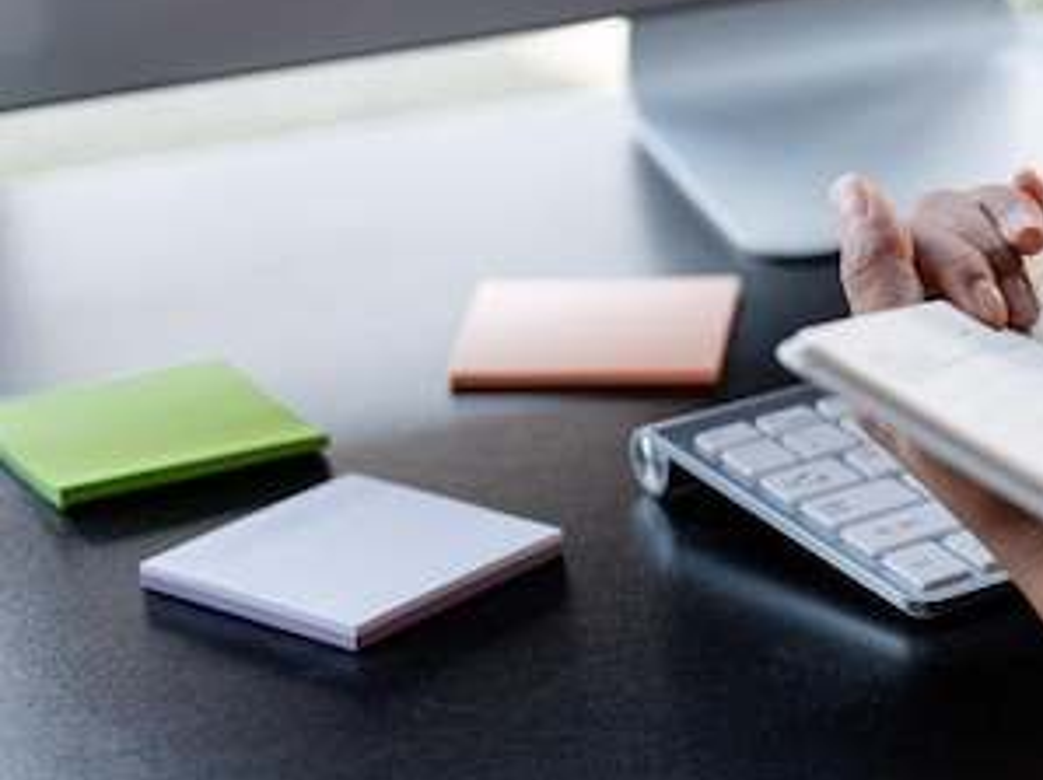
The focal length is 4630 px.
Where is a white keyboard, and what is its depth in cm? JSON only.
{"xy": [824, 494], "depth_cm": 110.4}
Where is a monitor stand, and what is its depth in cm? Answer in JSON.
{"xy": [862, 99], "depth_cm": 140.7}
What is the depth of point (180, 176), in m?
1.43
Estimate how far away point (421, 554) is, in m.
1.10
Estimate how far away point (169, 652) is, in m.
1.07
